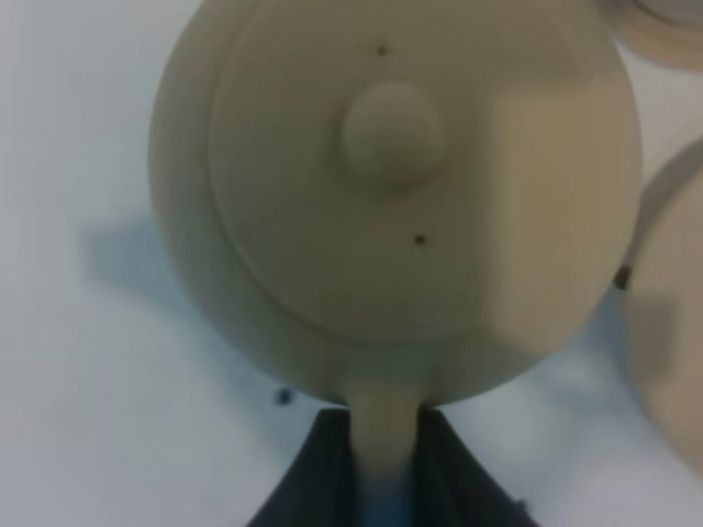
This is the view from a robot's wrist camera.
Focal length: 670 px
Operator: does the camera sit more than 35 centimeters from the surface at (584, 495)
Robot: No
